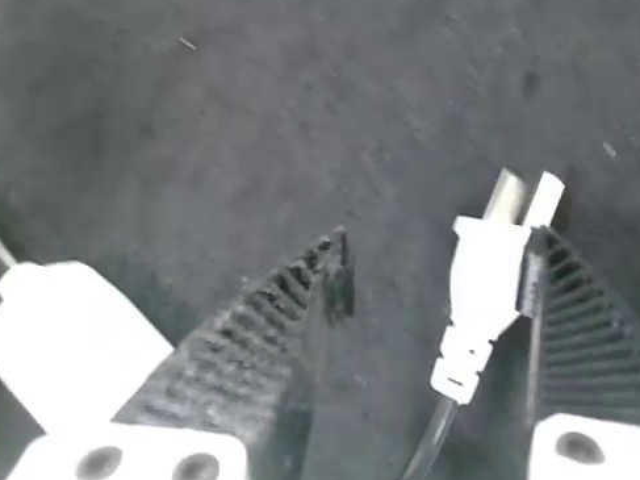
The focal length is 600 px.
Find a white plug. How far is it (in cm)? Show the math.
Pixel: (486, 266)
Opposite edges: (442, 393), (518, 179)
Span in pixels = √((518 - 442)² + (393 - 179)²) = 227 px
Real span ≈ 5.4 cm
Depth = focal length × real span / span in pixels = 600 × 5.4 / 227 = 14.3 cm
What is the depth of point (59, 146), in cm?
16.5
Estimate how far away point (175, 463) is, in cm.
7.2
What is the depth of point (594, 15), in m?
0.13
